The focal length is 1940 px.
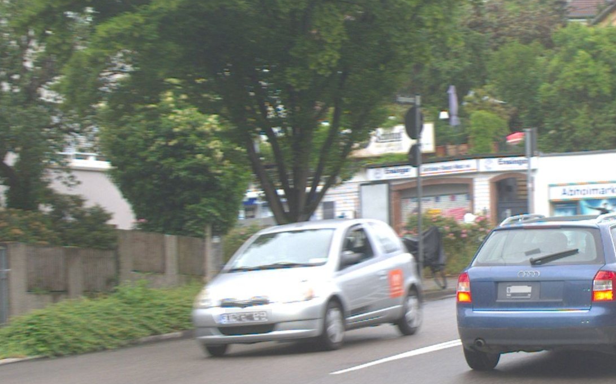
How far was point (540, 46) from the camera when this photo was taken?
220 ft

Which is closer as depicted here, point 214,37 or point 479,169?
point 214,37

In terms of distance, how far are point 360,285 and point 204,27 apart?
8511mm

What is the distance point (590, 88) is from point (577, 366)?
49632mm

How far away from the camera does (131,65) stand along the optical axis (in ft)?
108

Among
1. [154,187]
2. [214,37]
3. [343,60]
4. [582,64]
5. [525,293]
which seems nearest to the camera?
[525,293]

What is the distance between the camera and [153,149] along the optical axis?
42242mm

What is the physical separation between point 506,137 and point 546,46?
672cm

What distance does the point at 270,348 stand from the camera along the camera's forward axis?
23.3 meters

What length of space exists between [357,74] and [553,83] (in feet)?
114

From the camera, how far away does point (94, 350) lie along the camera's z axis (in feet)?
83.5

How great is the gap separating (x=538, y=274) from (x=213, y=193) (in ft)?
83.6

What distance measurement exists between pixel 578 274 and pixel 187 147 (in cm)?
2566

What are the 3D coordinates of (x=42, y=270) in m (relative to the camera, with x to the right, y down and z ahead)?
(-4.44, 1.30, 32.32)

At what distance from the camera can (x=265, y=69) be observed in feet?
105

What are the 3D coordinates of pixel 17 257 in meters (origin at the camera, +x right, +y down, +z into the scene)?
(-4.74, 1.06, 31.56)

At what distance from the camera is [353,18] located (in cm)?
2991

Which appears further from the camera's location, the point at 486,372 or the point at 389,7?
the point at 389,7

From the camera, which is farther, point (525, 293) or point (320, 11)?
point (320, 11)

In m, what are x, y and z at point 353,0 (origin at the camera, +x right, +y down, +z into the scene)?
(0.76, -3.14, 32.08)

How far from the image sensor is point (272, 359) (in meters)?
20.9

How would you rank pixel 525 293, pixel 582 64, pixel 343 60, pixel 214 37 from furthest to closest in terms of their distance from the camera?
pixel 582 64 > pixel 214 37 > pixel 343 60 > pixel 525 293

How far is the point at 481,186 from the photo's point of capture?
62.4 metres
